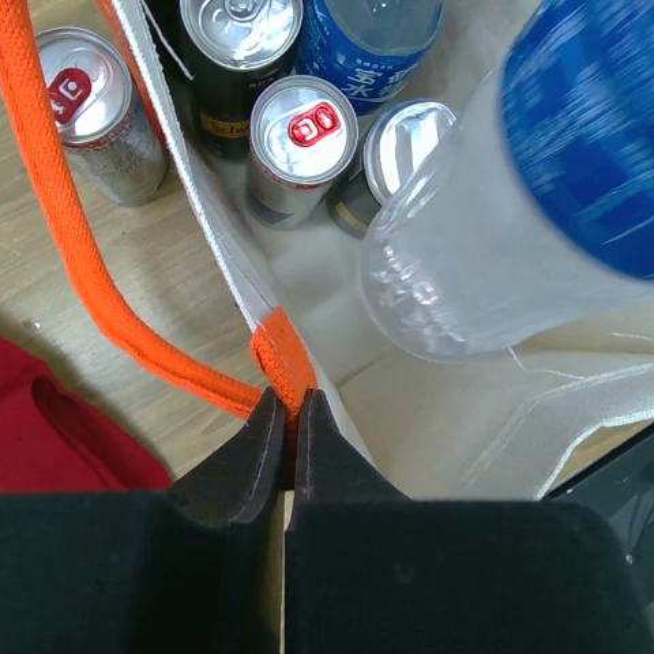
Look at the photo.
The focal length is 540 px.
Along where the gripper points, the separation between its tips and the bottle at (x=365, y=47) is 6.3 inches.
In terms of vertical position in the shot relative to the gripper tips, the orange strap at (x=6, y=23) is further up.
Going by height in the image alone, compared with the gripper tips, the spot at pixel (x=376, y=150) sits higher.
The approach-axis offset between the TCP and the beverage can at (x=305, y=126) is 6.1 inches.
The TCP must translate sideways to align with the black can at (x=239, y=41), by 1.1 inches to the left.
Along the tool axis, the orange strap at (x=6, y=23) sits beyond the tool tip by 2.7 inches.
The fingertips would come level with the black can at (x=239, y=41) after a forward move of 6.6 inches.
